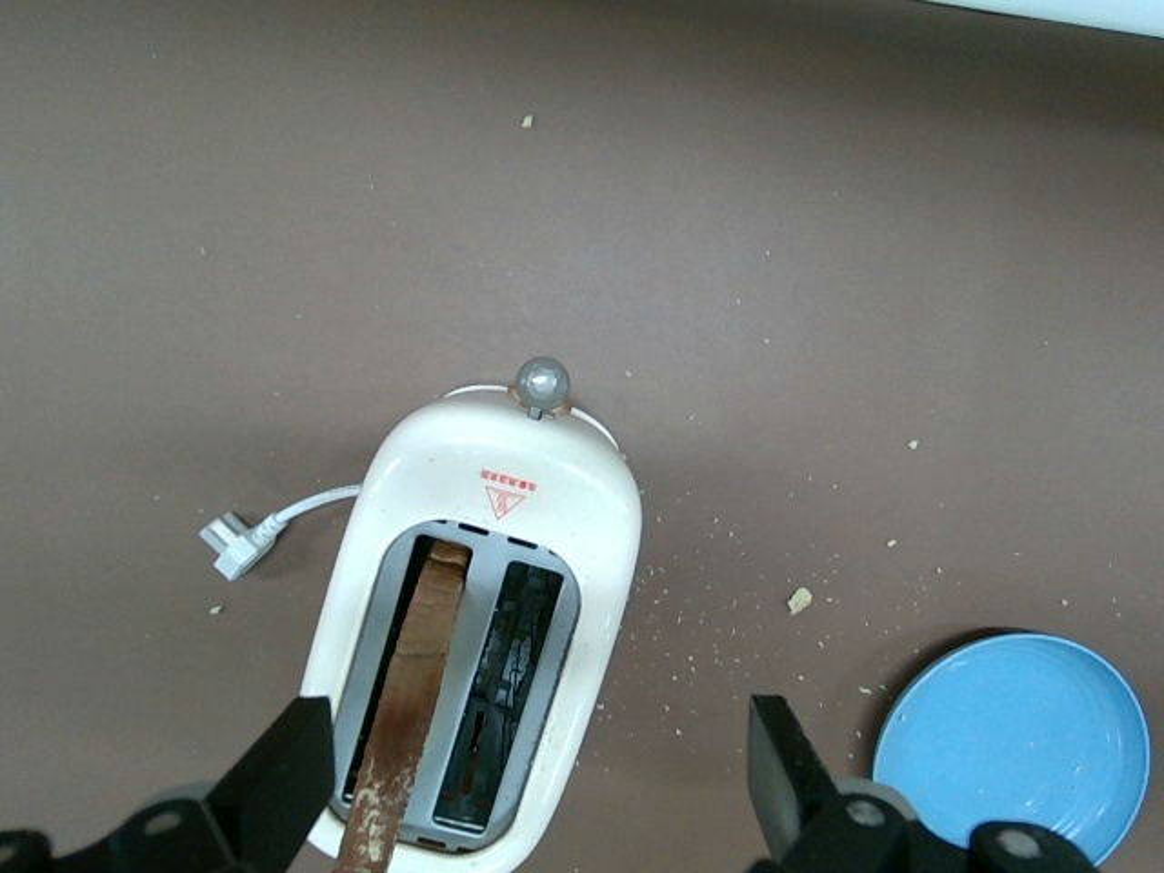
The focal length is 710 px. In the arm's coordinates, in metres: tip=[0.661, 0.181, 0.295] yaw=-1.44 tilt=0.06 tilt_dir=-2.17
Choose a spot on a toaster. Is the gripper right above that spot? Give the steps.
Toaster: pixel (546, 493)
Going straight down, the gripper lands at: (549, 547)
Error right in the image ≈ 0.000 m
Error up in the image ≈ 0.023 m
Image right, in the arm's axes = (cos(yaw), sin(yaw)) = (cos(-1.44), sin(-1.44)) = (0.130, -0.991)
Image up, in the arm's axes = (-sin(yaw), cos(yaw)) = (0.991, 0.130)
Move = error right * image right + error up * image up = 0.000 * (0.130, -0.991) + 0.023 * (0.991, 0.130) = (0.023, 0.003) m
Target = tip + move = (0.661, 0.181) + (0.023, 0.003) = (0.684, 0.184) m
Length of the move = sqrt(0.023^2 + 0.003^2) = 0.023 m
Lined up (within 0.02 m)? 0.023 >= 0.02, so no
